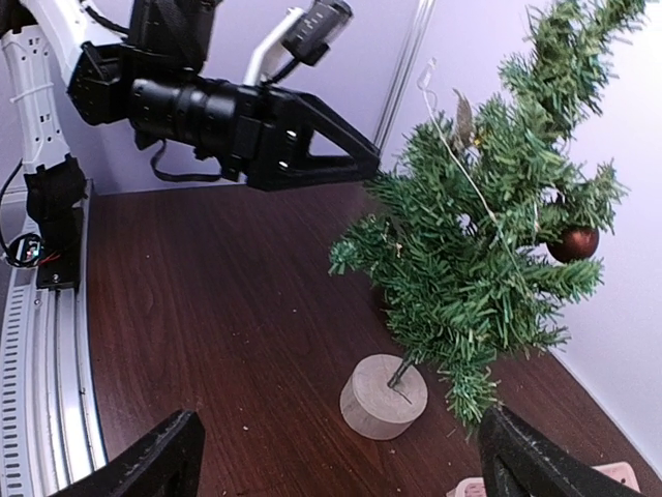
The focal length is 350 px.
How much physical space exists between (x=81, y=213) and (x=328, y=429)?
536 mm

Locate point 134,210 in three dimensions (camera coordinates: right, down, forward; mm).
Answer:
(-369, -65, 570)

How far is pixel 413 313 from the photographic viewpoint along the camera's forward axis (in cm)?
27.9

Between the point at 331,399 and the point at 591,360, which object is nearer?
the point at 331,399

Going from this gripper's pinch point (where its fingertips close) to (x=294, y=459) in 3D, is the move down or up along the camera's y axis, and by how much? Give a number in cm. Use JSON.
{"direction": "down", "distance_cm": 17.0}

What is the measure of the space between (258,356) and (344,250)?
8.78 inches

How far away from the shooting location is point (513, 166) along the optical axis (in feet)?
0.559

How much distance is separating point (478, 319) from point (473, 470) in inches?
11.79

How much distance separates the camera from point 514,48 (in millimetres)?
581

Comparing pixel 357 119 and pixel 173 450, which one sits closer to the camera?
pixel 173 450

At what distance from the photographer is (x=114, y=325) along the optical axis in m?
0.380

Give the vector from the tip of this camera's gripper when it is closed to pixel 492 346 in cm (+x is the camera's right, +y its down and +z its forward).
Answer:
(9.2, 0.5, 9.8)

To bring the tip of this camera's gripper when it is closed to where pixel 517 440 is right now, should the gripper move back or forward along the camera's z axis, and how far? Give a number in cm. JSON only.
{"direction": "back", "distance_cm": 2.0}

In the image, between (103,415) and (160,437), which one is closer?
(160,437)

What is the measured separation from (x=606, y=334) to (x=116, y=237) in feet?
2.882

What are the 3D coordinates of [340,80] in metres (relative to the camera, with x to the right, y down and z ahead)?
(0.011, -0.395, 0.773)

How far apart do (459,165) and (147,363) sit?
15.16 inches

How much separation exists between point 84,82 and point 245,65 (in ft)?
1.527

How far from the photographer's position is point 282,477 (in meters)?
0.302

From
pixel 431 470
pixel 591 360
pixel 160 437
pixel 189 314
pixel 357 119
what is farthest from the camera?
pixel 357 119

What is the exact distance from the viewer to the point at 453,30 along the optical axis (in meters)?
0.693

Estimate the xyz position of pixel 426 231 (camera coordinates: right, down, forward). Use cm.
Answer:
(6.4, -1.1, 24.4)

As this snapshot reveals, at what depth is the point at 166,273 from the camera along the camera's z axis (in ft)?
1.569

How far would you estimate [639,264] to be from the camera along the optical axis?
443 mm

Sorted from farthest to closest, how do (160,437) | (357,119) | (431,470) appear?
(357,119)
(431,470)
(160,437)

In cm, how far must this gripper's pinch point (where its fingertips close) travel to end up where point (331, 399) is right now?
32.9

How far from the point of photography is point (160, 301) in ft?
1.432
